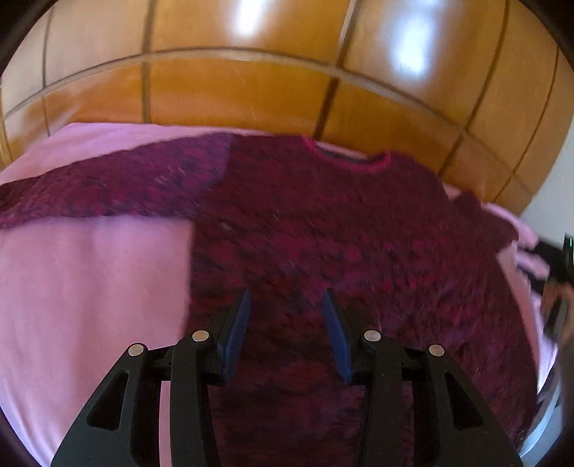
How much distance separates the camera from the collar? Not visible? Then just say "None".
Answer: 306mm
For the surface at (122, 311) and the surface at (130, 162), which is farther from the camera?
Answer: The surface at (130, 162)
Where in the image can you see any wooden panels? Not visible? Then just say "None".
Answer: (234, 89)
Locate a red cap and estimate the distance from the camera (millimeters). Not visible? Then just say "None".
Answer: None
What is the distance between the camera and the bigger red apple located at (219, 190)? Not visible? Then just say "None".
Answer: None
